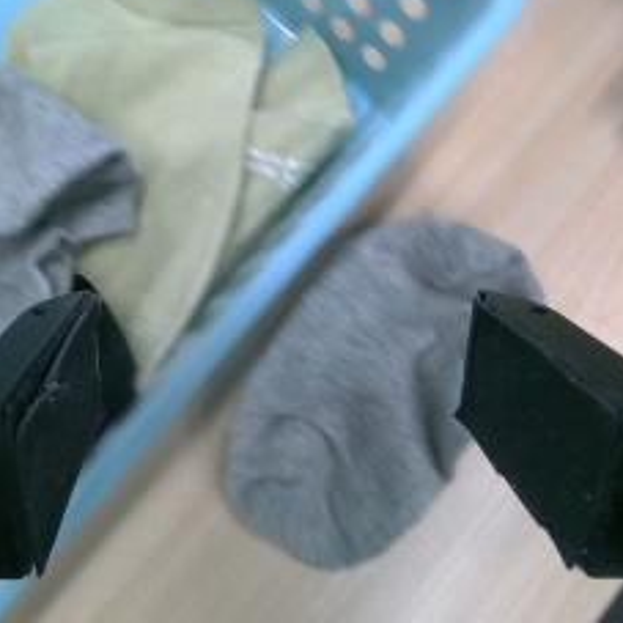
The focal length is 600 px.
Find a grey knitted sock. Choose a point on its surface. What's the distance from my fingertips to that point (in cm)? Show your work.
Where the fingertips would meet: at (276, 333), depth ≈ 11.4 cm
Grey knitted sock: at (347, 437), depth ≈ 20.6 cm
Forward = object depth - fingertip depth = 20.6 - 11.4 = 9.2 cm
Right of the fingertips ≈ 3.2 cm
Down from the fingertips ≈ 4.2 cm
Total distance = √(forward² + right² + down²) = √(9.2² + 3.2² + 4.2²) = 10.6 cm
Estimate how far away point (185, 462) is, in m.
0.212
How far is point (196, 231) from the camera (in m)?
0.191
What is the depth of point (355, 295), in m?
0.203
